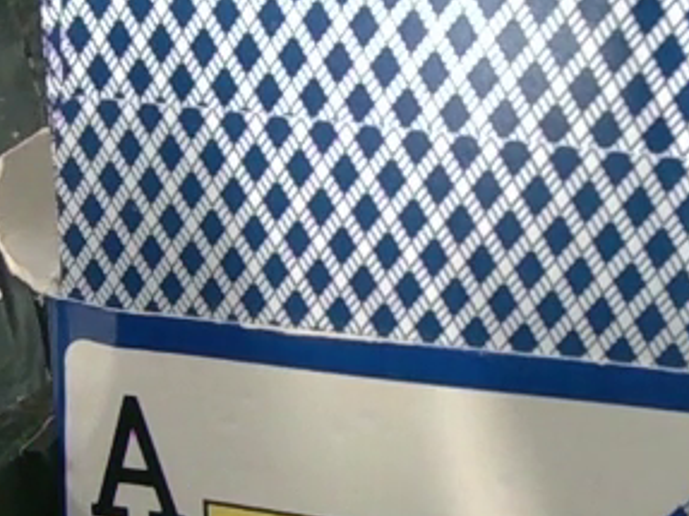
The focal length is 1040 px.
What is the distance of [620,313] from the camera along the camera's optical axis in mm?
81

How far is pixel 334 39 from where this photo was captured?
0.265ft

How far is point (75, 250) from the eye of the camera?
9.2cm

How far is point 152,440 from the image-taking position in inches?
3.76

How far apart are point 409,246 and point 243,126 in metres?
0.02

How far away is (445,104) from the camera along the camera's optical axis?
0.262 ft

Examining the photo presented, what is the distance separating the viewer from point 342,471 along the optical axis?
3.54 inches

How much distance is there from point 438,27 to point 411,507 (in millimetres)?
40

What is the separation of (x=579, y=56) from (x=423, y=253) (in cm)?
2.0

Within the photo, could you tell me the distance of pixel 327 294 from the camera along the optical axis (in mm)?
86

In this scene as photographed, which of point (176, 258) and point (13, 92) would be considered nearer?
point (176, 258)

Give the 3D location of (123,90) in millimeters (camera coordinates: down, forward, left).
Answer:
(-14, 87, 18)

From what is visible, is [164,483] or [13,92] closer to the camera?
[164,483]

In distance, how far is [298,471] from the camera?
9.1 cm

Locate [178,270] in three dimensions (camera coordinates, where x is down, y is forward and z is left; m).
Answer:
(0.001, 0.090, 0.014)

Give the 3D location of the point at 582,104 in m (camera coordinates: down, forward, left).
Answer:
(-0.012, 0.077, -0.018)

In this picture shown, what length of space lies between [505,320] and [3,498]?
0.145 feet

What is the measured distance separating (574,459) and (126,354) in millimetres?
40

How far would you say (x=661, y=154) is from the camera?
0.252ft
